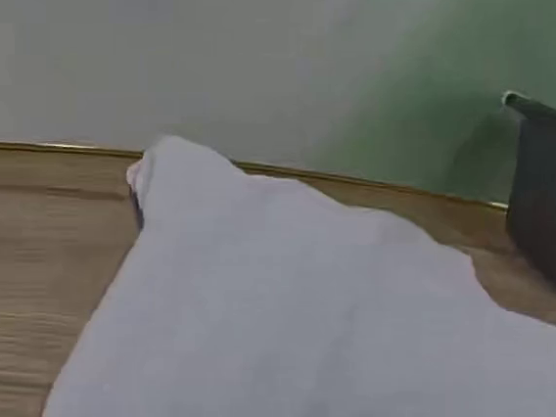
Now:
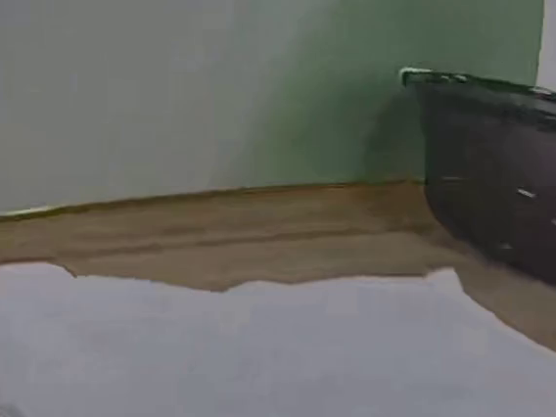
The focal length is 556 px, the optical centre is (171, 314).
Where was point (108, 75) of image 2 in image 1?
[216, 31]
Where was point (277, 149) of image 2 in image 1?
[364, 144]
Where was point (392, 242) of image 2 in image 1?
[468, 259]
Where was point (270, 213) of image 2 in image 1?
[350, 206]
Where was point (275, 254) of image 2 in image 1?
hidden
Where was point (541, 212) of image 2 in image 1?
out of view
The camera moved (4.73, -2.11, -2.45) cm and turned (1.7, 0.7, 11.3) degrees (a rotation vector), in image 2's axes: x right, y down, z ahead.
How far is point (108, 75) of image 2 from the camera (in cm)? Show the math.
Same point in image 1: (216, 31)
Lens distortion: too large to triangulate
Depth by eye ≈ 52.1 cm
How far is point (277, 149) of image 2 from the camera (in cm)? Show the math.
Same point in image 1: (364, 144)
Lens distortion: too large to triangulate
Depth by eye ≈ 61.7 cm
